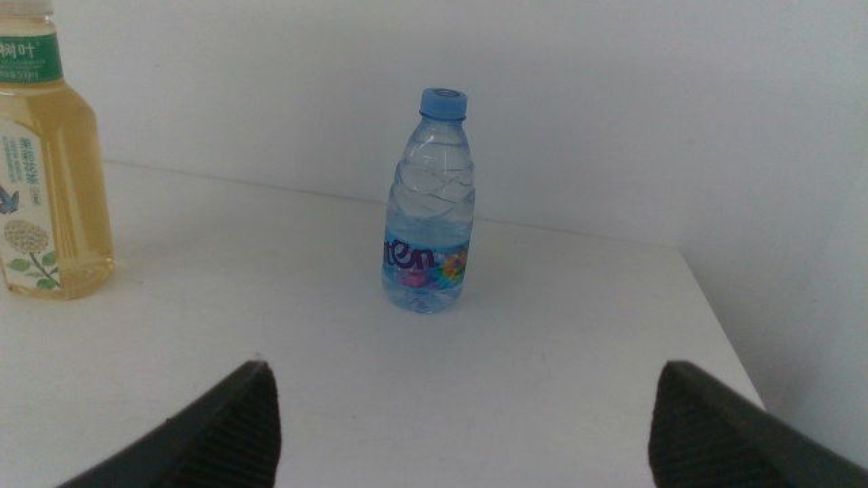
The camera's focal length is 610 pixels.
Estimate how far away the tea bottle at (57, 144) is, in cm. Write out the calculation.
Physical size: about 17.3 cm
Endpoints: (57, 38), (57, 298)
Size in pixels = 298 - 38 = 260 px
Distance = focal length * physical size / size in pixels = 610 * 17.3 / 260 = 40.6 cm
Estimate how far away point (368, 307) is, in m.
0.47
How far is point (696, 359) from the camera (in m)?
0.47
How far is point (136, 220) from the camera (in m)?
0.54
